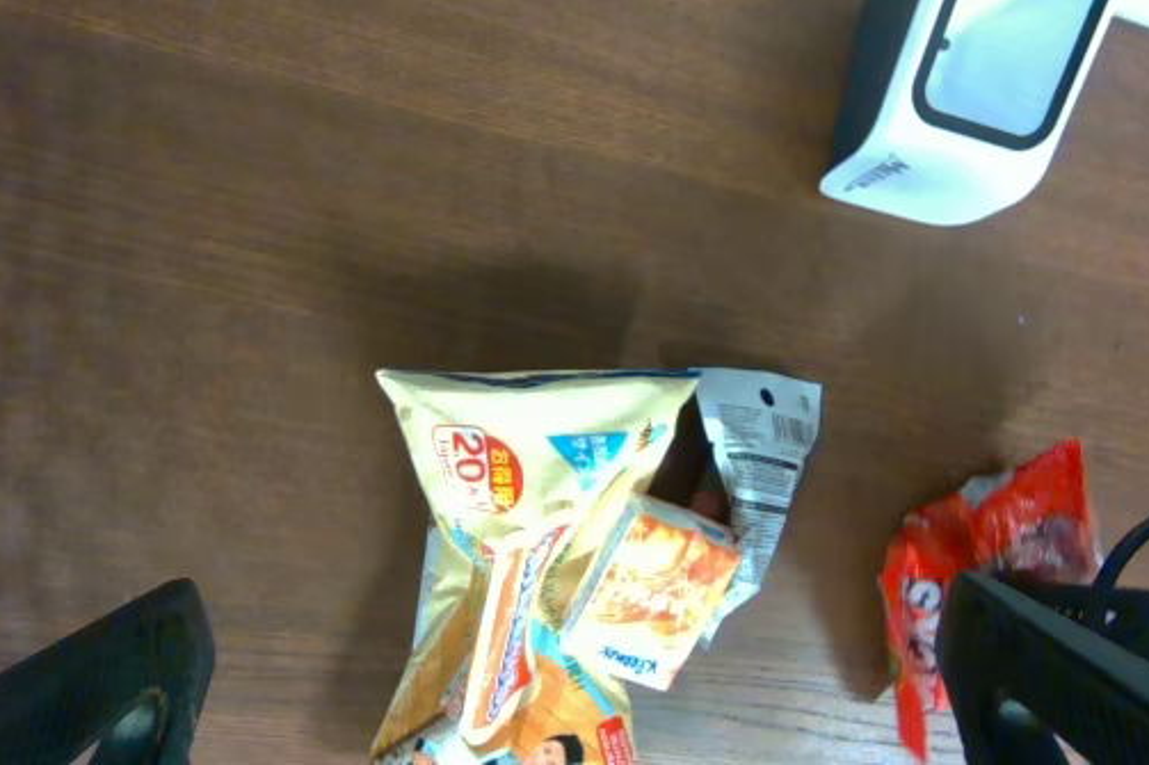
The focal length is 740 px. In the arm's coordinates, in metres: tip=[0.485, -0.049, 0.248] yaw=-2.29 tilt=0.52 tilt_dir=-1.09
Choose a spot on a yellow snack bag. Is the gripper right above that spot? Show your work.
Yellow snack bag: pixel (535, 446)
Where the gripper would land: (474, 458)
Error right in the image ≈ 0.024 m
Error up in the image ≈ 0.003 m
Image right, in the arm's axes = (cos(yaw), sin(yaw)) = (cos(-2.29), sin(-2.29)) = (-0.659, -0.752)
Image up, in the arm's axes = (-sin(yaw), cos(yaw)) = (0.752, -0.659)
Move = error right * image right + error up * image up = 0.024 * (-0.659, -0.752) + 0.003 * (0.752, -0.659) = (-0.014, -0.020) m
New position = tip + move = (0.485, -0.049) + (-0.014, -0.020) = (0.471, -0.069) m
Length of the move = sqrt((-0.014)^2 + (-0.020)^2) = 0.024 m
Lined up (within 0.02 m)? 0.024 >= 0.02, so no
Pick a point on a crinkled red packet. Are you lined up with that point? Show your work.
Crinkled red packet: pixel (1006, 526)
Where the gripper would land: (474, 458)
Error right in the image ≈ 0.258 m
Error up in the image ≈ -0.040 m
Image right, in the arm's axes = (cos(yaw), sin(yaw)) = (cos(-2.29), sin(-2.29)) = (-0.659, -0.752)
Image up, in the arm's axes = (-sin(yaw), cos(yaw)) = (0.752, -0.659)
Move = error right * image right + error up * image up = 0.258 * (-0.659, -0.752) + (-0.040) * (0.752, -0.659) = (-0.200, -0.168) m
New position = tip + move = (0.485, -0.049) + (-0.200, -0.168) = (0.285, -0.217) m
Length of the move = sqrt((-0.200)^2 + (-0.168)^2) = 0.261 m
Lined up (within 0.02 m)? 0.261 >= 0.02, so no
